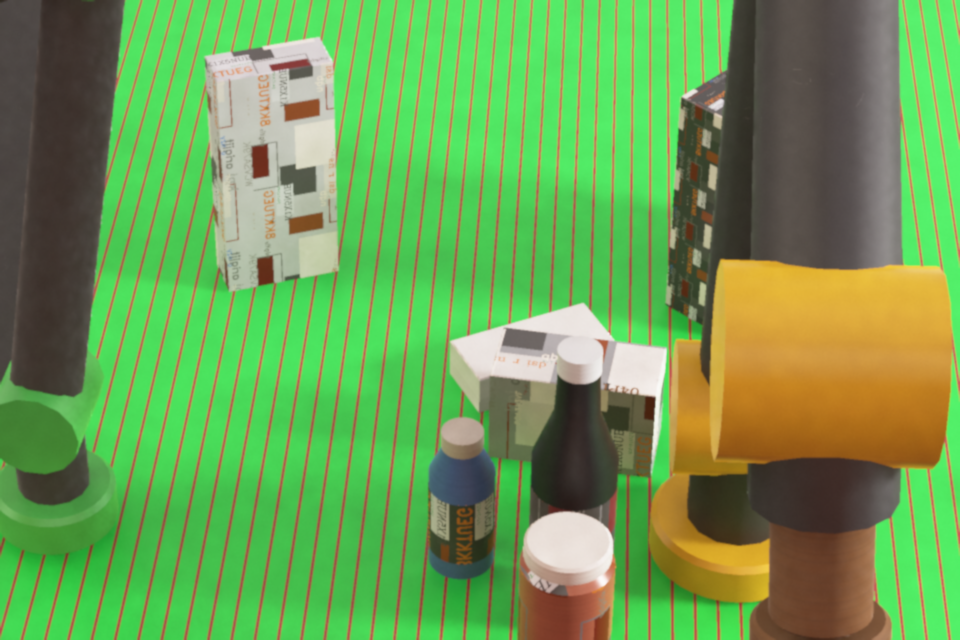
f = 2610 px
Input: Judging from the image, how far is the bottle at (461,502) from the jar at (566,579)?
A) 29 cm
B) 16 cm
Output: B
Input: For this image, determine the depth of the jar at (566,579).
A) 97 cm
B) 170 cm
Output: B
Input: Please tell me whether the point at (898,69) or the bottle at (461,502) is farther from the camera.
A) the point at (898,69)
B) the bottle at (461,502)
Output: B
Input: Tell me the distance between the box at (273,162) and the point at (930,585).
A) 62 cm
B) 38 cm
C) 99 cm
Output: A
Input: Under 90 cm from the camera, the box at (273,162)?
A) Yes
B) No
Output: B
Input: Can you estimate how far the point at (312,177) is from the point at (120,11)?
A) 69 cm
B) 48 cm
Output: B
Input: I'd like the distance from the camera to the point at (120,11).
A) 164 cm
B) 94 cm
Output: A
